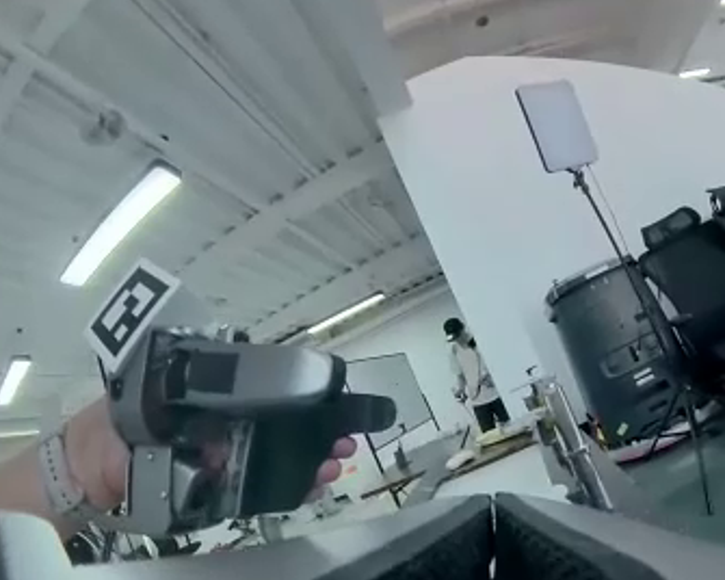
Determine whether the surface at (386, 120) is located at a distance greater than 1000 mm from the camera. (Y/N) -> Y
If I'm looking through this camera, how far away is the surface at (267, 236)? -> Around 280.2 cm.
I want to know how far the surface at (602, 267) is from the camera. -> 132.2 cm from the camera.
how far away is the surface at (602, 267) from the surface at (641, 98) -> Around 216.6 cm.
